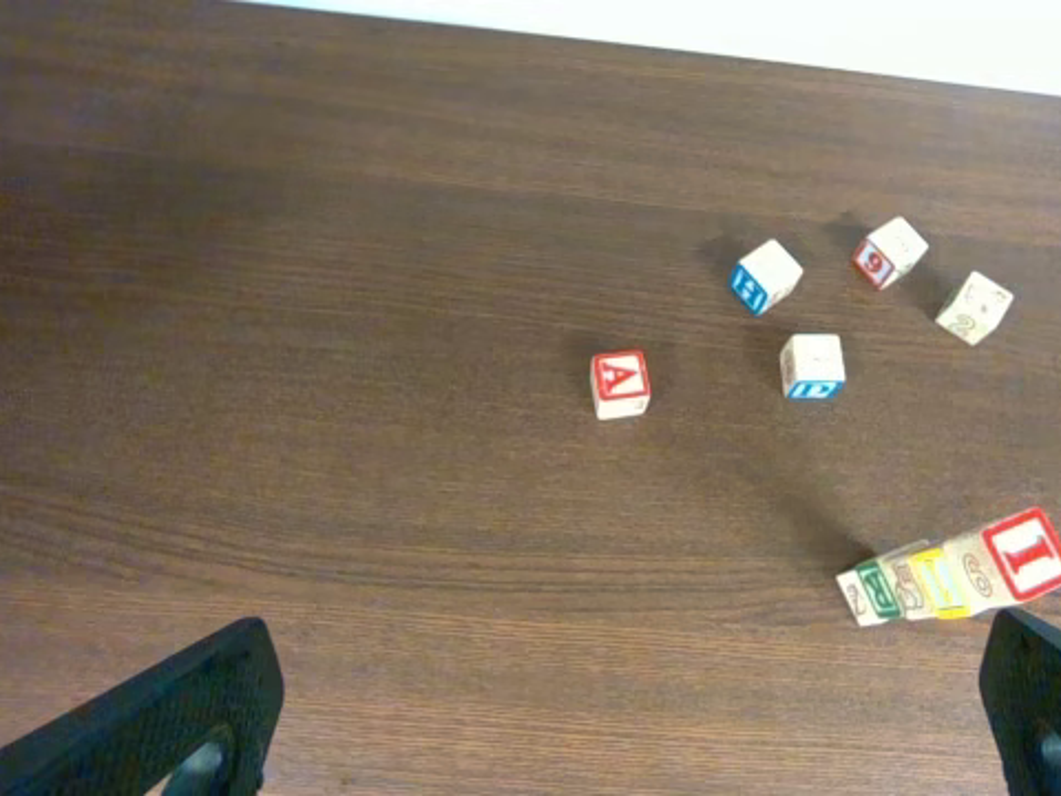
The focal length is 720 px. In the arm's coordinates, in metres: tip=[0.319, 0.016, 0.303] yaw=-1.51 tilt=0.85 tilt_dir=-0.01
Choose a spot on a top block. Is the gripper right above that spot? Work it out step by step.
Top block: pixel (770, 273)
Spot straight below the gripper: (583, 685)
Error right in the picture ≈ 0.108 m
Error up in the picture ≈ 0.242 m
Picture right, in the arm's axes = (cos(yaw), sin(yaw)) = (cos(-1.51), sin(-1.51)) = (0.061, -0.998)
Picture up, in the arm's axes = (-sin(yaw), cos(yaw)) = (0.998, 0.061)
Move = error right × picture right + error up × picture up = 0.108 × (0.061, -0.998) + 0.242 × (0.998, 0.061) = (0.248, -0.093) m
Target = tip + move = (0.319, 0.016) + (0.248, -0.093) = (0.567, -0.077) m
Length of the move = √(0.248² + (-0.093)²) = 0.265 m
Lined up (within 0.02 m)? 0.265 ≥ 0.02, so no
